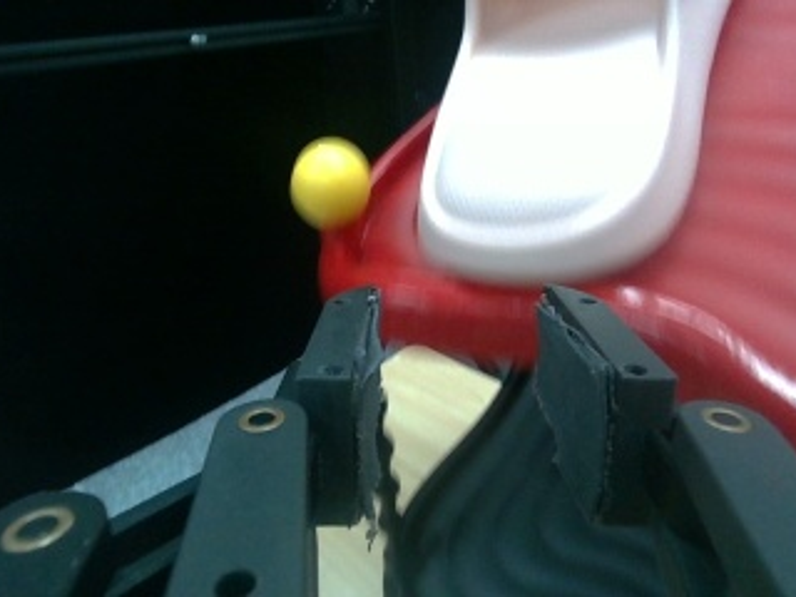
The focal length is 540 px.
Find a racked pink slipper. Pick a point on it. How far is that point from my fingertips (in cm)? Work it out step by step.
Where the fingertips would meet: pixel (457, 329), depth ≈ 11.2 cm
Racked pink slipper: pixel (560, 138), depth ≈ 18.7 cm
Ahead = object depth − fingertip depth = 18.7 − 11.2 = 7.5 cm
Right of the fingertips ≈ 4.2 cm
Down from the fingertips ≈ -6.2 cm
Distance = √(ahead² + right² + down²) = √(7.5² + 4.2² + (-6.2)²) = 10.6 cm
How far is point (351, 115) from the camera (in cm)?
143.7
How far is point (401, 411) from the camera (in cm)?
59.9
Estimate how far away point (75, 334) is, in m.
1.082
